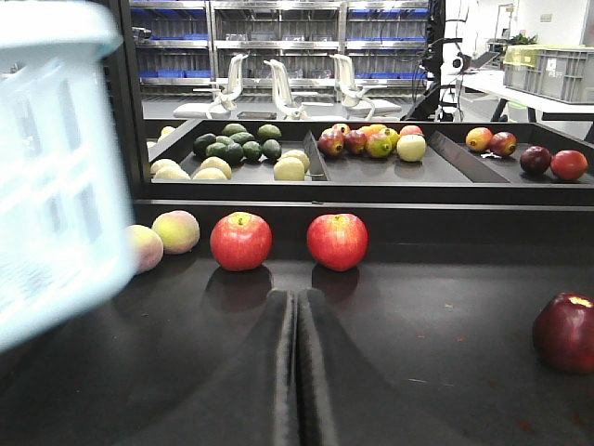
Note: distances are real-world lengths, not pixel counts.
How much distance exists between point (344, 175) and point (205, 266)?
564mm

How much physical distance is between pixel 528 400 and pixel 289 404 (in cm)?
47.5

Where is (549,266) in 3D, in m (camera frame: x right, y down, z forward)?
(0.416, 0.092, 0.755)

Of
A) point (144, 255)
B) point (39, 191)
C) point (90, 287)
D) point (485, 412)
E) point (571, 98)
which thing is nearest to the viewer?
point (39, 191)

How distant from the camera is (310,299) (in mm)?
122

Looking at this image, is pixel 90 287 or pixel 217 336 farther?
pixel 217 336

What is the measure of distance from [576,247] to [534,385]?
1.392 ft

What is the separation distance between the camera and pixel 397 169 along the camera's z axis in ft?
4.146

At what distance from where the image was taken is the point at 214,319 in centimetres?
61.1

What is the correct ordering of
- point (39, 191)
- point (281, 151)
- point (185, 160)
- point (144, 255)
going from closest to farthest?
point (39, 191), point (144, 255), point (185, 160), point (281, 151)

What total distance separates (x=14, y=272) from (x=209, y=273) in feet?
1.543

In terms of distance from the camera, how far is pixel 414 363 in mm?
529

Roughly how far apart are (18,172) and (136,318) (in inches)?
15.95

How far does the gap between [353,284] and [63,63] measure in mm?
533

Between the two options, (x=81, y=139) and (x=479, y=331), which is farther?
(x=479, y=331)

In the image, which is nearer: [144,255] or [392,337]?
[392,337]

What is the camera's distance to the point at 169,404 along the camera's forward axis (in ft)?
1.541

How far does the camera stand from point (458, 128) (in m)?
1.531

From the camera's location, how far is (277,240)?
0.841m

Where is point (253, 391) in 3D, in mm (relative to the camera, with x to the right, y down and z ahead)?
(-6, 28, 72)

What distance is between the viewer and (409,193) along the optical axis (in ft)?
3.016

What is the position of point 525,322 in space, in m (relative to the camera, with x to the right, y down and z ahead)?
(0.302, 0.148, 0.606)

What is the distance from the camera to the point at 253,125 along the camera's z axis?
5.170 ft
